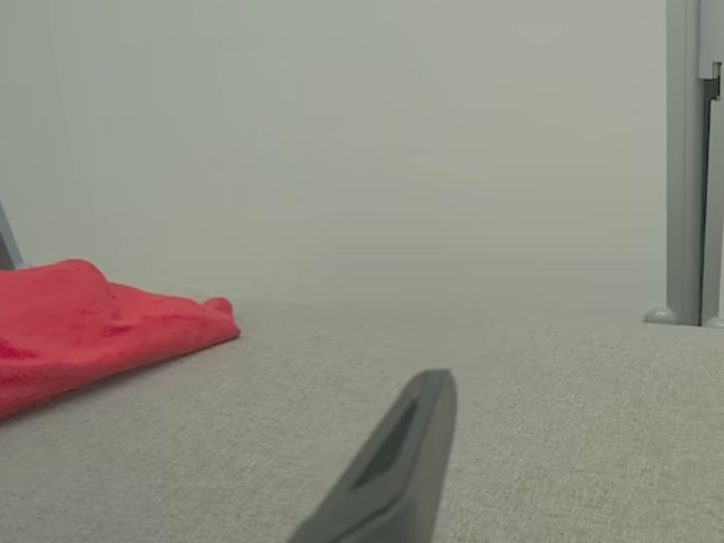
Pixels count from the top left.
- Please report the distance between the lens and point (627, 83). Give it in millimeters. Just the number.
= 675
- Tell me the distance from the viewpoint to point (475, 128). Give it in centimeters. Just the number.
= 78.0
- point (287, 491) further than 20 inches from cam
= no
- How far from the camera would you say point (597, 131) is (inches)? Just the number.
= 27.9
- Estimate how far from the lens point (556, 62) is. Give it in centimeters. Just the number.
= 70.6
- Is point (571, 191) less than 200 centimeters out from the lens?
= yes
